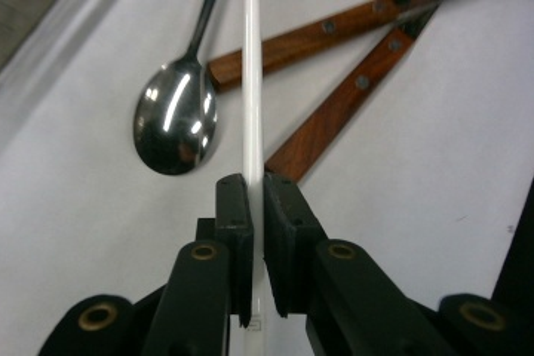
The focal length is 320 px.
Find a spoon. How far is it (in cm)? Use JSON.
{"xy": [175, 110], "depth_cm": 14.2}
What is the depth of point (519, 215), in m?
0.14
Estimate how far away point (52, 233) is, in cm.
14.0
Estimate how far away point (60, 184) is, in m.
0.14
